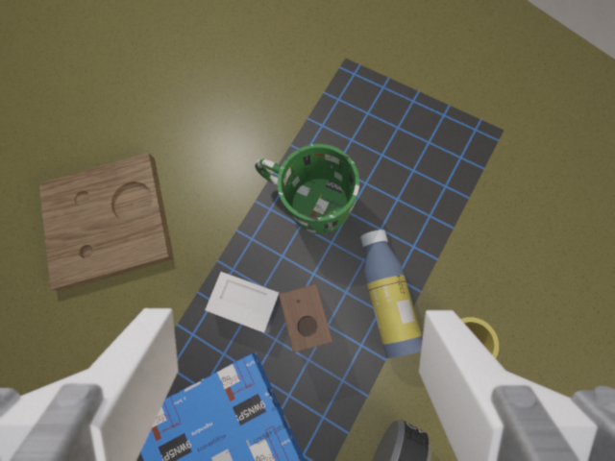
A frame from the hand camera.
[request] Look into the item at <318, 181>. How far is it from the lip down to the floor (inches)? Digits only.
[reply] 3
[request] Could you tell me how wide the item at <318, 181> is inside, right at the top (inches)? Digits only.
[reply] 3
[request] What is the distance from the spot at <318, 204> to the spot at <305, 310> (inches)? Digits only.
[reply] 6
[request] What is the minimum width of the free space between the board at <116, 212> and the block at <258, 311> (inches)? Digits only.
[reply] 3
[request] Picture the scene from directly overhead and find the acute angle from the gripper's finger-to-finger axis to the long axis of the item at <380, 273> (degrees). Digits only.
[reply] 77
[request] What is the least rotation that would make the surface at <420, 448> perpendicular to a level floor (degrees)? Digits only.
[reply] 43
